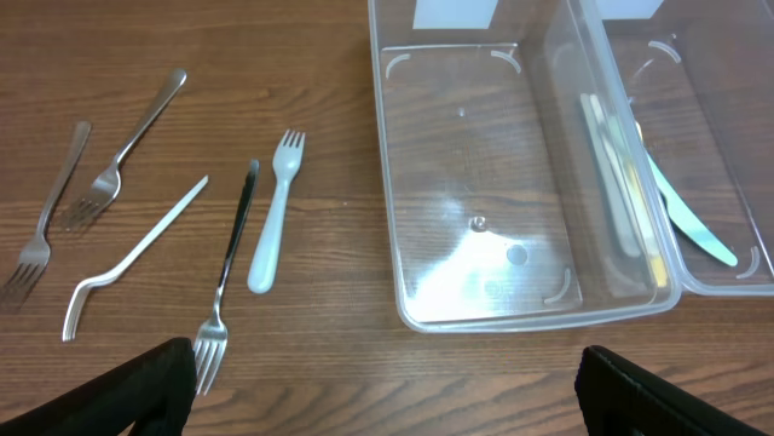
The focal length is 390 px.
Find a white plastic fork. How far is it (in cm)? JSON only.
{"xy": [288, 153], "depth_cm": 36.6}
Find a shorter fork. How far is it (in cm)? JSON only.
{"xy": [36, 253], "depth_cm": 33.1}
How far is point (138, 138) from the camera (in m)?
0.372
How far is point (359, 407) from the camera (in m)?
0.304
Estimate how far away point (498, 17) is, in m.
0.400
